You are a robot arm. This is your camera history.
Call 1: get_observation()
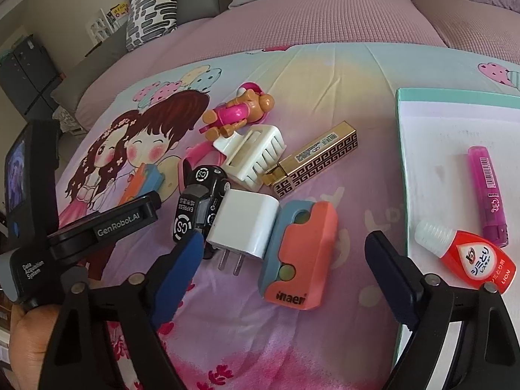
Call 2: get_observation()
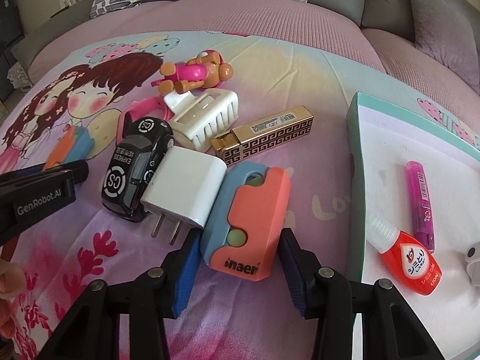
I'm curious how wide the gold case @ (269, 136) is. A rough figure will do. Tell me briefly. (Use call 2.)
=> Looks like 2cm.
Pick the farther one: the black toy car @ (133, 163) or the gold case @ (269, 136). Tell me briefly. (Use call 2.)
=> The gold case is further away.
